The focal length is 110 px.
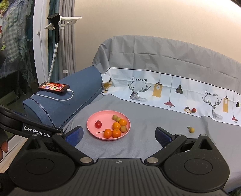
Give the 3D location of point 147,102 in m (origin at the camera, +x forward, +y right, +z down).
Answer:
(0.733, 0.185, 0.006)

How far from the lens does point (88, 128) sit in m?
0.467

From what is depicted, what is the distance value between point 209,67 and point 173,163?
3.105 feet

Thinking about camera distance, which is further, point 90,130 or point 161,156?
point 90,130

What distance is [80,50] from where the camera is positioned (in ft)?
3.608

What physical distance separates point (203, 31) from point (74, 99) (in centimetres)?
111.6

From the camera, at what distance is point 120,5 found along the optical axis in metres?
0.761

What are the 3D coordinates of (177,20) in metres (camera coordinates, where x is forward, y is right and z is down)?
(0.675, 0.488, -0.683)

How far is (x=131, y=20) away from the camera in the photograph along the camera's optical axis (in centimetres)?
81.1

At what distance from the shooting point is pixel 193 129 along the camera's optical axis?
476 mm

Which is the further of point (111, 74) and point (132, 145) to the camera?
point (111, 74)

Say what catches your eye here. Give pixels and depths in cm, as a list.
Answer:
- garment steamer pole (57, 38): 70.8 cm
- red tomato (98, 124): 49.1 cm
- pink plate (104, 117): 56.3 cm
- blue armrest (84, 84): 62.5 cm
- red fruit (194, 110): 61.6 cm
- lit phone (54, 87): 46.8 cm

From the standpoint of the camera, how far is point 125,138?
1.511 ft

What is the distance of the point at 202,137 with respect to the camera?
2.93 inches

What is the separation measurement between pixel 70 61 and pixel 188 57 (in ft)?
3.684

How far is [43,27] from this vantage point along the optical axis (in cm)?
77.0

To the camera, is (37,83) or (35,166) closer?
(35,166)

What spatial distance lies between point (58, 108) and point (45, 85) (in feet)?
0.543
